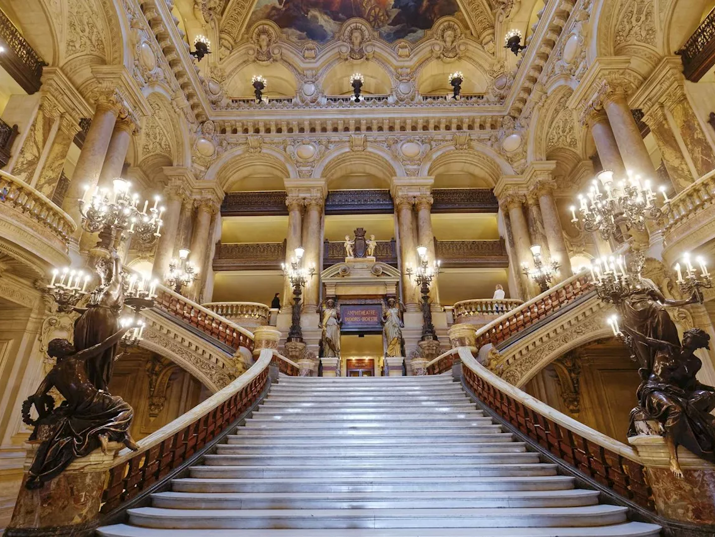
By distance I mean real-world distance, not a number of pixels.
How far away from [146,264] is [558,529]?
55.7 feet

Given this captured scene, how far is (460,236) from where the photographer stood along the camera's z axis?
19025 mm

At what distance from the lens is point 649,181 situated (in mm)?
5817

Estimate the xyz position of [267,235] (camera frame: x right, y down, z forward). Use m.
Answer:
(-4.47, -1.62, 18.81)

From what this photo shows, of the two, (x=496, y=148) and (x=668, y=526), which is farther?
(x=496, y=148)

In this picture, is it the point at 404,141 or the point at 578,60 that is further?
the point at 404,141

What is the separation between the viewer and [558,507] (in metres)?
3.93

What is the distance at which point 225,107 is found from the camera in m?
16.6

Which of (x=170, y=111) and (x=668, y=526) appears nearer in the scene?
(x=668, y=526)

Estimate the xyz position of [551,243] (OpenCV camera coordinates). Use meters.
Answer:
(7.06, -0.92, 13.93)

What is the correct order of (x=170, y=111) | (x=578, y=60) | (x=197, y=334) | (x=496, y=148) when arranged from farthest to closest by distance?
(x=496, y=148) → (x=170, y=111) → (x=578, y=60) → (x=197, y=334)

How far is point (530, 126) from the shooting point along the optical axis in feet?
49.4

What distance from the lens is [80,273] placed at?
171 inches

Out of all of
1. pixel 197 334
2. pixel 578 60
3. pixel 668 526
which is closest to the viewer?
pixel 668 526

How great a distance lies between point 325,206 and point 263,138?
398 cm

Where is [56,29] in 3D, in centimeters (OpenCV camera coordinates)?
(-757, -600, 950)

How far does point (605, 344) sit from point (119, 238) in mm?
12231

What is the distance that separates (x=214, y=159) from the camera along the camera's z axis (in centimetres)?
1628

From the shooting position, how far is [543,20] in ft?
41.4

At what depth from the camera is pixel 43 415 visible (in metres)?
3.54

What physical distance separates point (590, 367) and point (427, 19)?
1751 centimetres

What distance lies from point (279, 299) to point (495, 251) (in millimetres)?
9415

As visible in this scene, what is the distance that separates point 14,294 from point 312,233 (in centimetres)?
967
